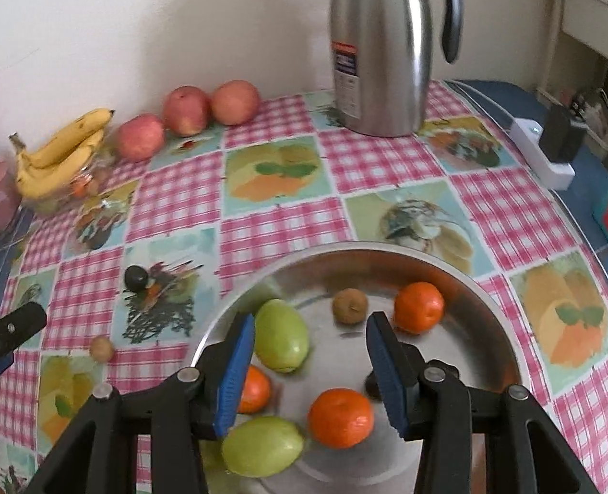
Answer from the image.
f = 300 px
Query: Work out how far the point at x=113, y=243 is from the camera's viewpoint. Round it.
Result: 12 in.
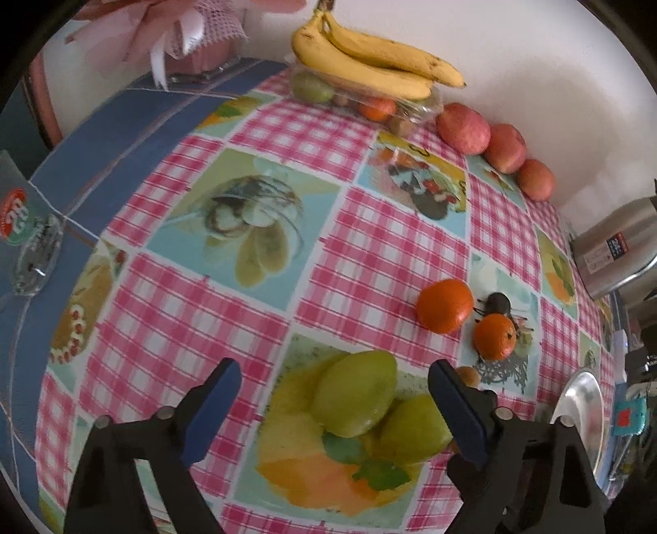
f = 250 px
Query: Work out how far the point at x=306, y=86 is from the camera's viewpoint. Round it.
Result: 9 in.
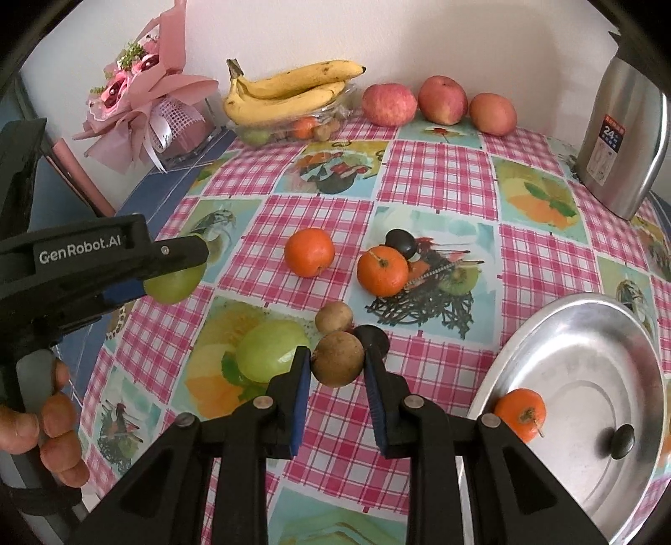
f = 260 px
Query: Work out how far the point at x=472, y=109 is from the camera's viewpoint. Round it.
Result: 10 in.
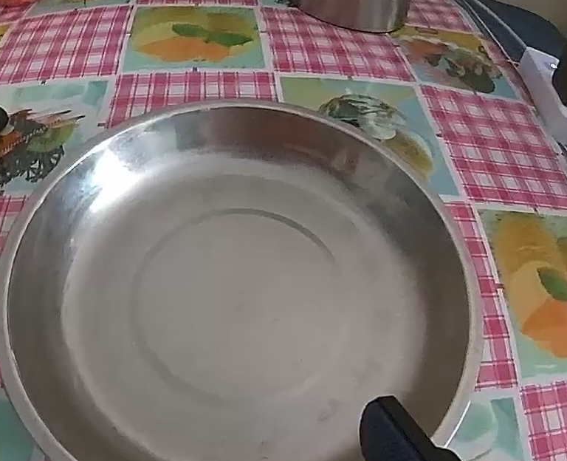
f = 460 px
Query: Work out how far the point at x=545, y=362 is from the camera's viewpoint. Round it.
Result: 9 in.
